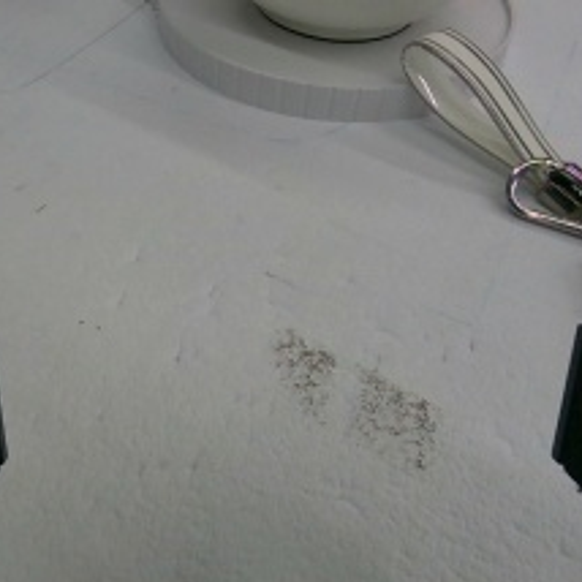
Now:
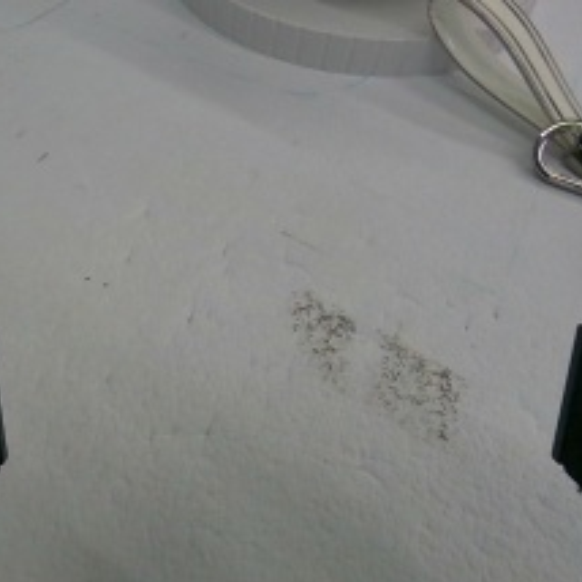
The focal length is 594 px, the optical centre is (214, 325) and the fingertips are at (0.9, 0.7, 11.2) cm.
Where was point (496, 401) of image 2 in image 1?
[472, 430]
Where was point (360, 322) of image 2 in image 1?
[340, 357]
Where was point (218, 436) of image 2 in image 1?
[204, 470]
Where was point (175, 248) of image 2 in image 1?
[164, 291]
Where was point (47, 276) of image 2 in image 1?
[44, 320]
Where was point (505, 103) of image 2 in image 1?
[478, 144]
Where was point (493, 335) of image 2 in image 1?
[469, 367]
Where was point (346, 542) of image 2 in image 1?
[327, 570]
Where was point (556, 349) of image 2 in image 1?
[530, 377]
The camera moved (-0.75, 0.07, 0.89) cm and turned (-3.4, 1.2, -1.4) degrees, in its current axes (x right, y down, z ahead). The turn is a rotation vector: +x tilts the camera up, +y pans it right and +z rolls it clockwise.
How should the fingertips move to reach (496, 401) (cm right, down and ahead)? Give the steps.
In image 1: (472, 430)
Lens distortion: small
Without the rotation = (472, 430) rotated by (3.4, -1.2, 1.4) degrees = (453, 399)
Parallax in x = 453 - 496 = -43 px
Pixels from centre = 453 - 214 = 239 px
Depth = (focal length × move right - pixels from centre × move ahead) / parallax = (594 × (-0.75) - 239 × 0.89) / (-43) = (-445.5 - 212.71) / (-43) = -658.21 / (-43) = 15.3 cm
Right of the camera = (x - centre x) × depth / focal length = (496 - 214) × 15.3 / 594 = 7.3 cm
Down from the camera = (y - centre y) × depth / focal length = (401 - 325) × 15.3 / 594 = 2.0 cm
From the fingertips = (right, down, depth) - fingertips = (7.3, 2.0, 15.3) - (0.9, 0.7, 11.2) = (6.4, 1.3, 4.1) cm
Would closing now pinch that exact spot? no
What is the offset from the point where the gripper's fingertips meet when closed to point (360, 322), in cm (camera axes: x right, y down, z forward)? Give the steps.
In image 1: (340, 357)
Lens distortion: small
Without the rotation = (340, 357) rotated by (3.4, -1.2, 1.4) degrees = (326, 325)
Parallax in x = 326 - 360 = -34 px
Pixels from centre = 326 - 214 = 112 px
Depth = (focal length × move right - pixels from centre × move ahead) / parallax = (594 × (-0.75) - 112 × 0.89) / (-34) = (-445.5 - 99.68) / (-34) = -545.18 / (-34) = 16.0 cm
Right of the camera = (x - centre x) × depth / focal length = (360 - 214) × 16.0 / 594 = 3.9 cm
Down from the camera = (y - centre y) × depth / focal length = (322 - 325) × 16.0 / 594 = -0.1 cm
From the fingertips = (right, down, depth) - fingertips = (3.9, -0.1, 16.0) - (0.9, 0.7, 11.2) = (3.0, -0.8, 4.8) cm
Would closing now pinch that exact spot? no
